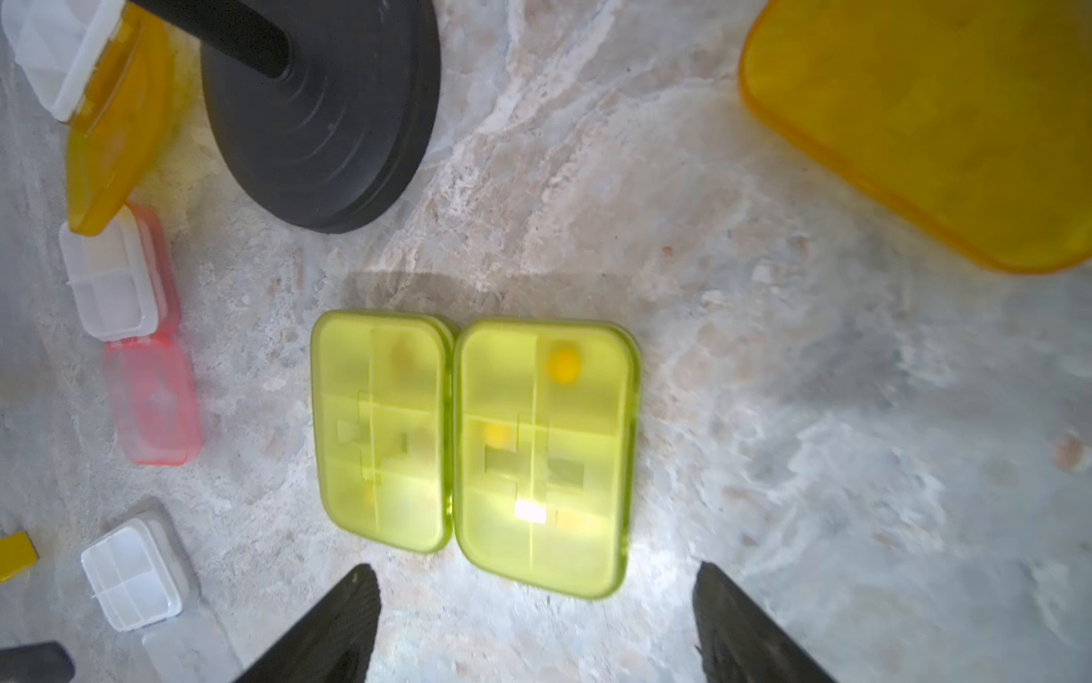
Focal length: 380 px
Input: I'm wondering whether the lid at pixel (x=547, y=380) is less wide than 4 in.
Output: yes
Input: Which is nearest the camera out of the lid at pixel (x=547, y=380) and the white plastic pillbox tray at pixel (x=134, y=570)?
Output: lid
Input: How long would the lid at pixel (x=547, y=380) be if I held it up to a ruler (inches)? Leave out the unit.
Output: 3.8
